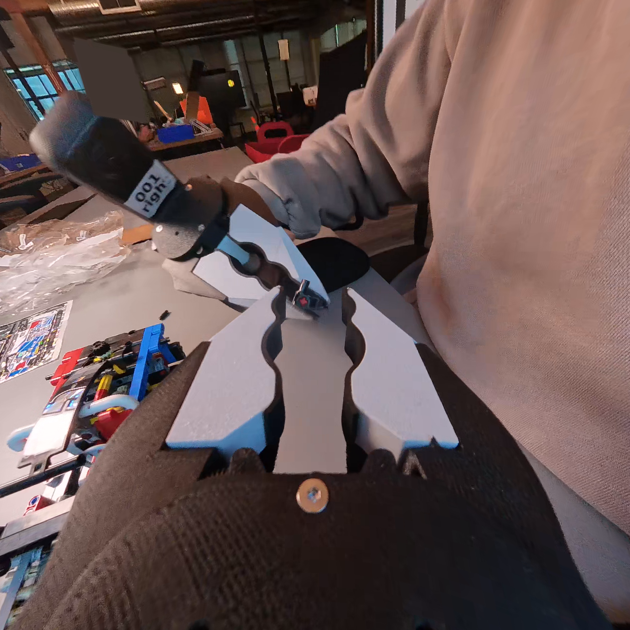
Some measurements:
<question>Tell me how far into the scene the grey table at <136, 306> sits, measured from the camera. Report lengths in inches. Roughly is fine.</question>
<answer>15 inches</answer>
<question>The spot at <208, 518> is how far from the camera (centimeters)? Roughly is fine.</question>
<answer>5 centimeters</answer>
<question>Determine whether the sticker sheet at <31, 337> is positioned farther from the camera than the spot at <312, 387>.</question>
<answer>Yes</answer>
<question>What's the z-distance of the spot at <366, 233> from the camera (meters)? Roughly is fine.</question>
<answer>1.95 meters</answer>
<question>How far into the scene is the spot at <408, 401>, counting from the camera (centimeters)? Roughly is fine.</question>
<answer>7 centimeters</answer>
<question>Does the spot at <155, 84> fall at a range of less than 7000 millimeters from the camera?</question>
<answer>Yes</answer>
